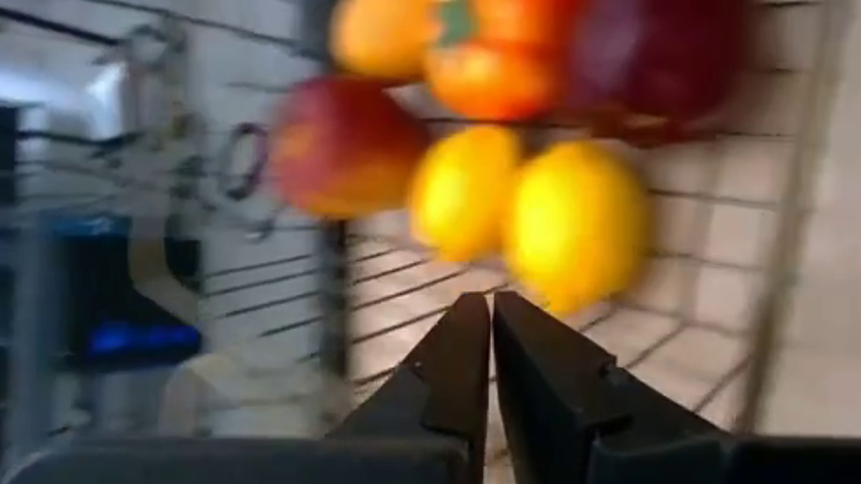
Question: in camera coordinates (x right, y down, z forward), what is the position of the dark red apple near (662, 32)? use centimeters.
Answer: [7.2, -6.2, 18.5]

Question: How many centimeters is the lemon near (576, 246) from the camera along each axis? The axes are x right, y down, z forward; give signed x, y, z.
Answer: [5.0, 0.8, 21.5]

